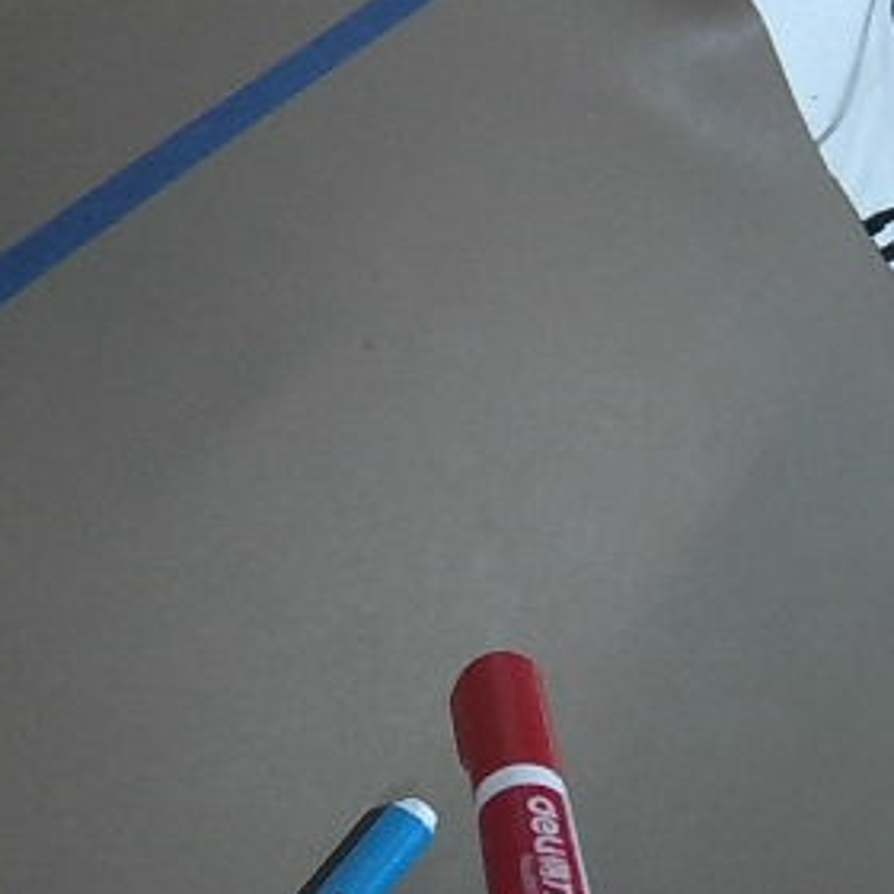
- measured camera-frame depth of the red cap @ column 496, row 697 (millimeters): 227
